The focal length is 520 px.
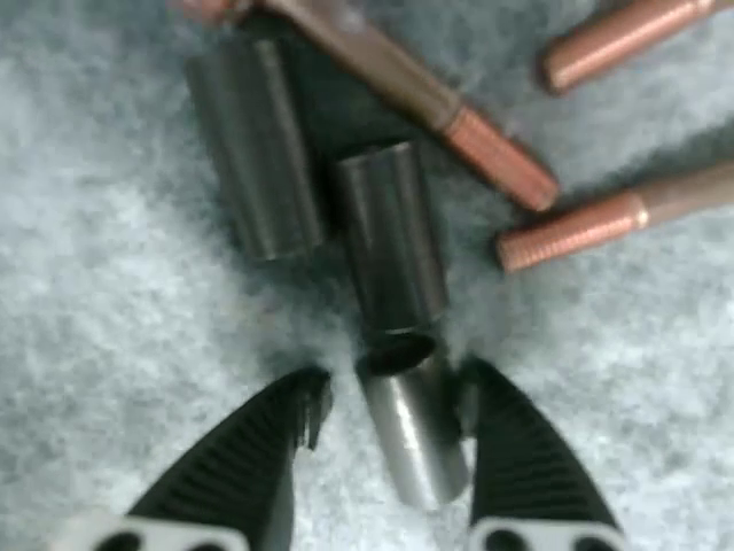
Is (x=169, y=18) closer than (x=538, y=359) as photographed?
Yes

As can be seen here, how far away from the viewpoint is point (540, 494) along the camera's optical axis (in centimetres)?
8.4

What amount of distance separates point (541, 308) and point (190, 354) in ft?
0.263

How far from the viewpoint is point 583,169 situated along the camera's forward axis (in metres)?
0.105

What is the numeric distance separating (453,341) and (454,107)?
5.2cm

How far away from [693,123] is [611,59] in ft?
0.080

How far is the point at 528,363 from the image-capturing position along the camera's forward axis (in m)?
0.121

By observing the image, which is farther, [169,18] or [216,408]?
[216,408]

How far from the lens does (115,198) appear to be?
0.105 metres

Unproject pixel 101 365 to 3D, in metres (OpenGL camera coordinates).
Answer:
(-0.063, -0.020, -0.117)

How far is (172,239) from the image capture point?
0.109m

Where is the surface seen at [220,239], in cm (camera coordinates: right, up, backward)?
(-3.4, 0.8, -11.0)

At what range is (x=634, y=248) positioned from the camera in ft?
0.368

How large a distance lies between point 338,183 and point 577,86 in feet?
0.160

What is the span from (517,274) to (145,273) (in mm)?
80

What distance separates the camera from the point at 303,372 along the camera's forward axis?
0.121m

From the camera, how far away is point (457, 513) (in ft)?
0.461

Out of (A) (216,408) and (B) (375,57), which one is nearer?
(B) (375,57)

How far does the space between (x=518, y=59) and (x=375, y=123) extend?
0.029m

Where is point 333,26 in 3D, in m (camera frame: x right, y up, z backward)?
(-0.008, 0.043, -0.089)

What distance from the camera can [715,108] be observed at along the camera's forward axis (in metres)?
0.103
